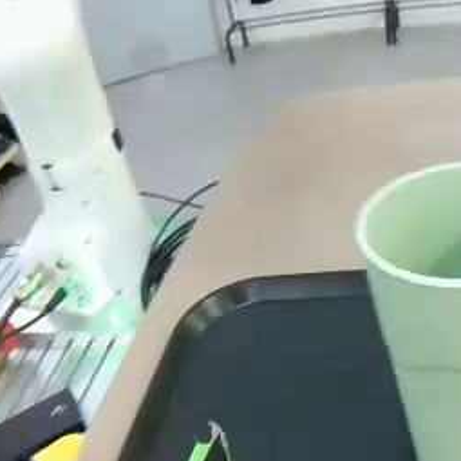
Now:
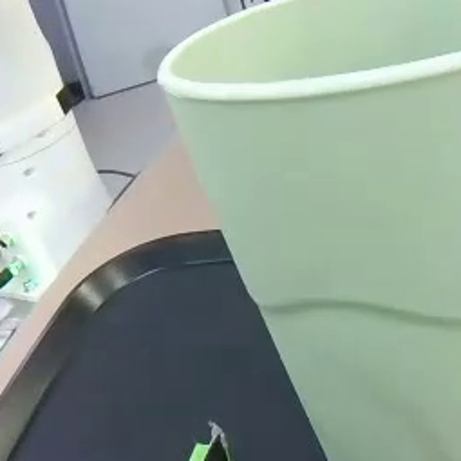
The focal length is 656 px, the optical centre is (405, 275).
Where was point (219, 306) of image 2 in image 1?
[304, 337]
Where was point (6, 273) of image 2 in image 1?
[61, 291]
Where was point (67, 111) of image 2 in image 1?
[120, 149]
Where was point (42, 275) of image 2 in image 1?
[96, 294]
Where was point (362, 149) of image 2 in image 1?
out of view
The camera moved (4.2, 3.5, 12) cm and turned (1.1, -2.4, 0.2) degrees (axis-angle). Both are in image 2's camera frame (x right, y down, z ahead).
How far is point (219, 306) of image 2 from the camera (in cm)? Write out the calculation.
Same point in image 1: (304, 337)
Lens distortion: too large to triangulate
Depth by eye ≈ 31.2 cm
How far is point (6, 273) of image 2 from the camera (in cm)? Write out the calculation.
Same point in image 1: (61, 291)
Lens distortion: too large to triangulate
Depth by eye ≈ 58.9 cm
